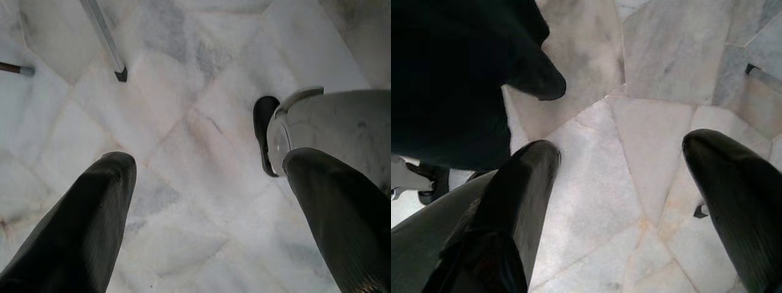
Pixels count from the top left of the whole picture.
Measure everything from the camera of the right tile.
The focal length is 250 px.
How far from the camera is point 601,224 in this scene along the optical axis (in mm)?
663

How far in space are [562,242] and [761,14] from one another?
2.644ft

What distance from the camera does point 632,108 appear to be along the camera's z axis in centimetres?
64.9

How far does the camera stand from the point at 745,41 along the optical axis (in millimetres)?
661

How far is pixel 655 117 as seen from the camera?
65.4 cm

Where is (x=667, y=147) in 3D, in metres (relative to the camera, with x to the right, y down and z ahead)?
(0.213, 0.010, 0.660)

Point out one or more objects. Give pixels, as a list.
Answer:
- black garment [459,79]

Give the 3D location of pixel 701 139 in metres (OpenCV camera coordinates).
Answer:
(0.042, -0.002, 0.092)

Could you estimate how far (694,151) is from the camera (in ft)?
0.31

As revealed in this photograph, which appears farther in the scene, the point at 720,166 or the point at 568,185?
the point at 568,185

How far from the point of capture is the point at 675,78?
65.3 cm

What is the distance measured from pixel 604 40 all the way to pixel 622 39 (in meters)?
0.05

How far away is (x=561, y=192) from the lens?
0.65 m

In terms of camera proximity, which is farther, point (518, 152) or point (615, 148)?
point (615, 148)

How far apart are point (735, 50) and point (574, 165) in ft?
1.73

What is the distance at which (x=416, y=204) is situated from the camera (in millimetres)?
622

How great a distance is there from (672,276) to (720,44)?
642 mm
